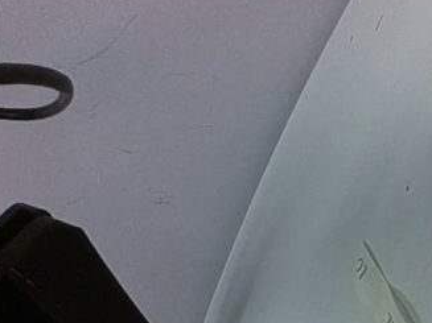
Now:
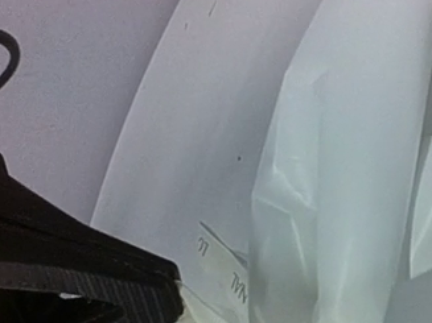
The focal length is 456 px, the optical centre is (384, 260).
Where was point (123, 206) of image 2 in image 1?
[277, 215]
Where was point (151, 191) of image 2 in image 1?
[308, 205]
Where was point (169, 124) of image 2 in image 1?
[332, 138]
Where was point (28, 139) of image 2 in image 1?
[183, 136]
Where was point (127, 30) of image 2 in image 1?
[289, 37]
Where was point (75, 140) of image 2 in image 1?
[232, 142]
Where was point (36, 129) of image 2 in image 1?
[192, 128]
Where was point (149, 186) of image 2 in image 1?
[307, 199]
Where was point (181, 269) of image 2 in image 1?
[334, 293]
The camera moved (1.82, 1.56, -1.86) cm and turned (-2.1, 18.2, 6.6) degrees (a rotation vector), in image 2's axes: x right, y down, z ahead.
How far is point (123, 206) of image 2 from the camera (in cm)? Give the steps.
In image 1: (277, 215)
Lens distortion: too large to triangulate
Depth by eye ≈ 44.0 cm
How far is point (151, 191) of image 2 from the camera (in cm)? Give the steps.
In image 1: (308, 205)
Lens distortion: too large to triangulate
Depth by eye ≈ 39.6 cm
